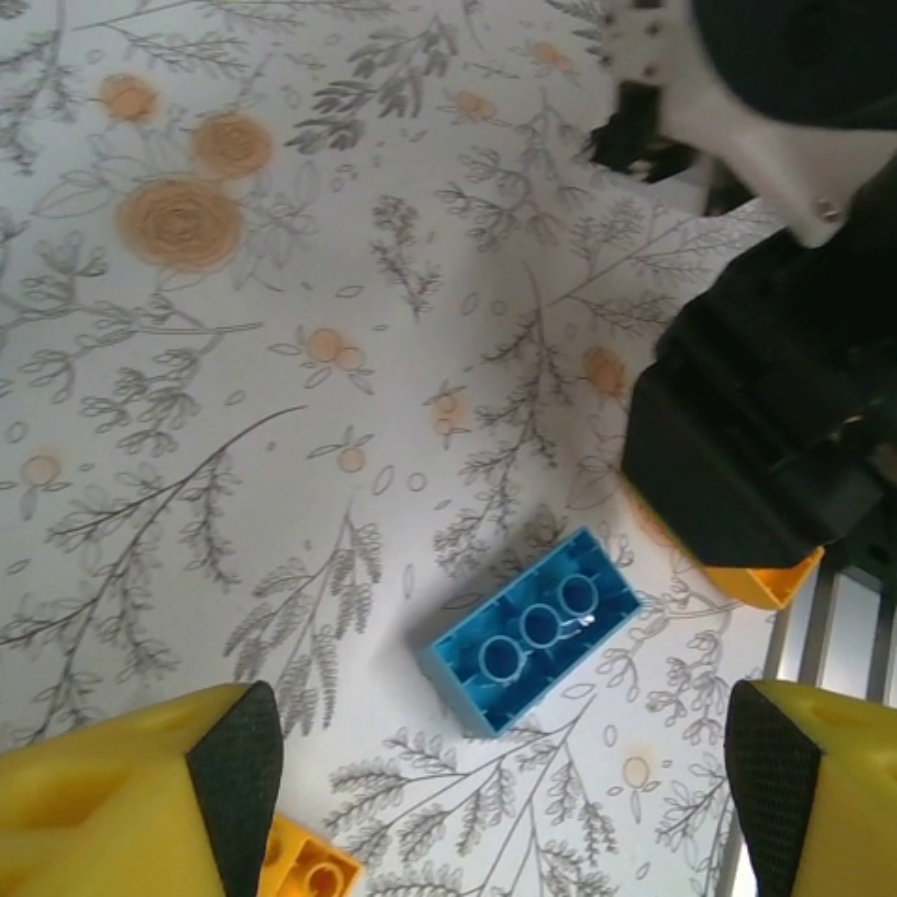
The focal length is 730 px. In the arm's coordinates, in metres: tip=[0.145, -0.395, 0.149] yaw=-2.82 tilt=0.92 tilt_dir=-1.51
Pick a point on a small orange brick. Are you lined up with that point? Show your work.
Small orange brick: pixel (309, 869)
Going straight down, the gripper lands at: (358, 753)
Error right in the image ≈ -0.013 m
Error up in the image ≈ -0.027 m
Image right, in the arm's axes = (cos(yaw), sin(yaw)) = (cos(-2.82), sin(-2.82)) = (-0.949, -0.316)
Image up, in the arm's axes = (-sin(yaw), cos(yaw)) = (0.316, -0.949)
Move = error right × image right + error up × image up = -0.013 × (-0.949, -0.316) + (-0.027) × (0.316, -0.949) = (0.004, 0.030) m
Target = tip + move = (0.145, -0.395) + (0.004, 0.030) = (0.149, -0.365) m
Length of the move = √(0.004² + 0.030²) = 0.030 m
Lined up (within 0.02 m)? 0.030 ≥ 0.02, so no
